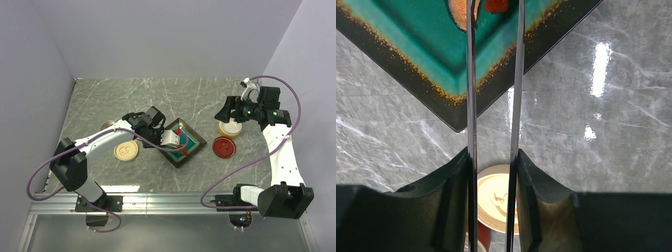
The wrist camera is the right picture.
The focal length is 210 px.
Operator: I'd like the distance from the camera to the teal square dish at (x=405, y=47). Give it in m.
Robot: 0.203 m
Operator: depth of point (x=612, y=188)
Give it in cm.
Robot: 25.8 cm
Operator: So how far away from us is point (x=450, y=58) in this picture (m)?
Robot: 0.205 m
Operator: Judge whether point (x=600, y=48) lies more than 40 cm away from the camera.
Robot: nope
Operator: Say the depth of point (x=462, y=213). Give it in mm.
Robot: 98 mm
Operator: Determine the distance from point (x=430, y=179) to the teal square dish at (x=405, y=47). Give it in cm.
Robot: 16.7 cm
